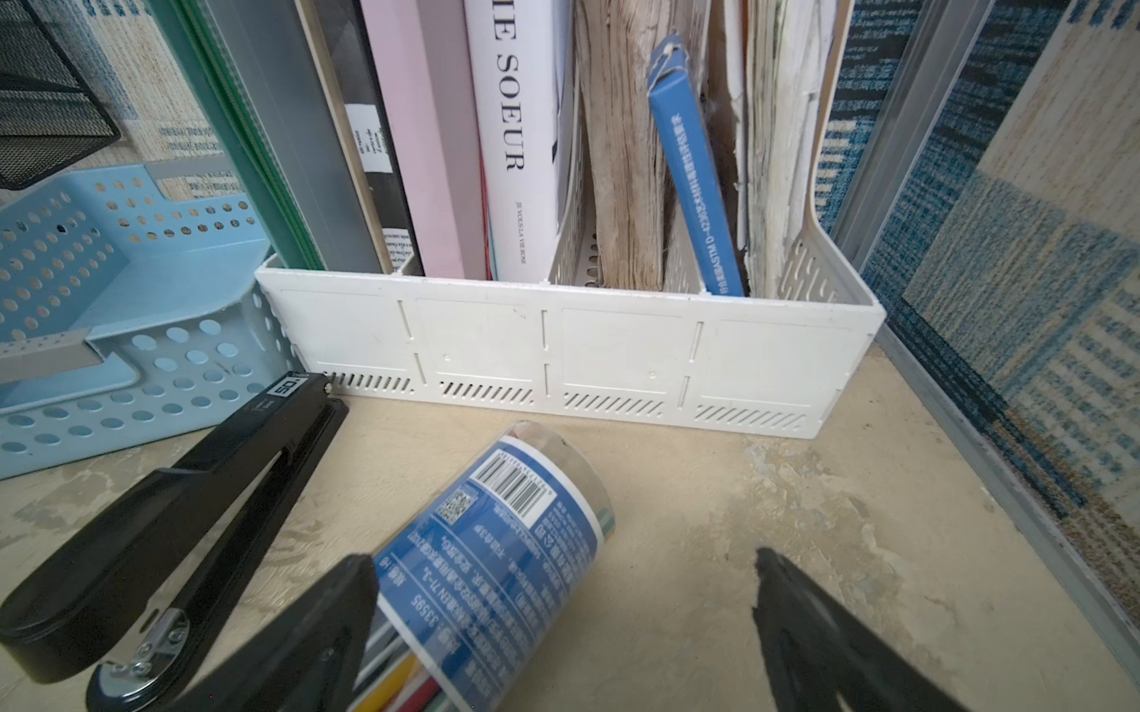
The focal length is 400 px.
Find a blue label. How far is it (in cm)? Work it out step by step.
Pixel: (494, 554)
Edges: (432, 502), (550, 627)
Apparent span = sqrt((550 - 432)**2 + (627 - 502)**2) = 172 px
Real span ~ 5.9 cm
Depth = focal length * real span / apparent span = 400 * 5.9 / 172 = 13.7 cm
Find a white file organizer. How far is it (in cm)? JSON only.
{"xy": [554, 364], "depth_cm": 23.5}
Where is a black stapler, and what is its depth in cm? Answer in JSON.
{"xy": [186, 511], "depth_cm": 16.3}
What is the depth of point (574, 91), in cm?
24.9
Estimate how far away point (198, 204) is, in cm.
44.4
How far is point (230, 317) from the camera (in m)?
0.216
